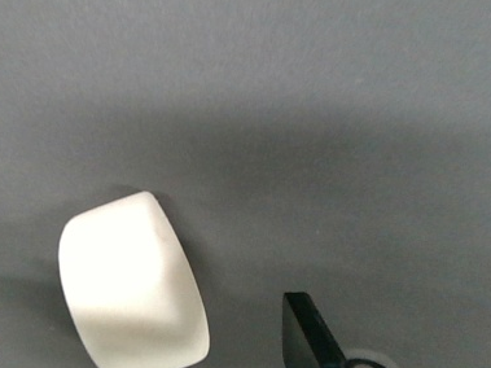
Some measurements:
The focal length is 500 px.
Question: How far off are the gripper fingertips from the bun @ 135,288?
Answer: 0.019 metres.

